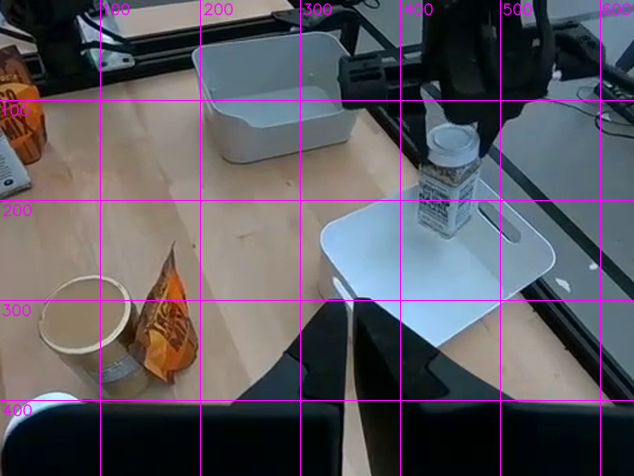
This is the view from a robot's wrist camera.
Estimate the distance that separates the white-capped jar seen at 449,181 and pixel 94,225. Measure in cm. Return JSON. {"estimate_cm": 36.3}
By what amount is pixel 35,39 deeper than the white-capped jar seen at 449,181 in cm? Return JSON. {"estimate_cm": 13.7}
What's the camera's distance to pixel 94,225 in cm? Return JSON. {"estimate_cm": 44.9}
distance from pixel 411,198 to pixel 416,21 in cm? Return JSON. {"estimate_cm": 255.1}
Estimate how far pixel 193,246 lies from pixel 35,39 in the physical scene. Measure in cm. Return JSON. {"estimate_cm": 34.5}
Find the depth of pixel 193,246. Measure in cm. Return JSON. {"estimate_cm": 45.0}
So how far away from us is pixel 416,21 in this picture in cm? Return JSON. {"estimate_cm": 260.6}
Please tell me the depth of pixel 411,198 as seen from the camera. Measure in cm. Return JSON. {"estimate_cm": 45.1}
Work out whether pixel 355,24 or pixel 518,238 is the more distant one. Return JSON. {"estimate": "pixel 355,24"}
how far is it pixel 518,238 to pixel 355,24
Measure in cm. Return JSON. {"estimate_cm": 47.5}
